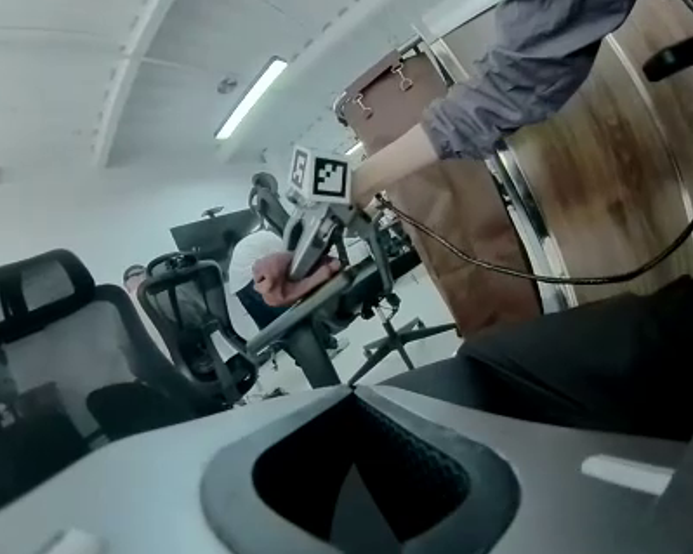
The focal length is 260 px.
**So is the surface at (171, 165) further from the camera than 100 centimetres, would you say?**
yes

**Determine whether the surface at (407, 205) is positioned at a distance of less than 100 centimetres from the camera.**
yes

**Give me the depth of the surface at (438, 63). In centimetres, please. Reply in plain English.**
The depth is 48 centimetres.

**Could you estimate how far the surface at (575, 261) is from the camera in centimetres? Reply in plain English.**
Somewhere near 47 centimetres.

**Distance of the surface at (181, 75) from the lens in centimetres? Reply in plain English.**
Looks like 187 centimetres.

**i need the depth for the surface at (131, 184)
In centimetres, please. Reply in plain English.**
Looks like 231 centimetres.

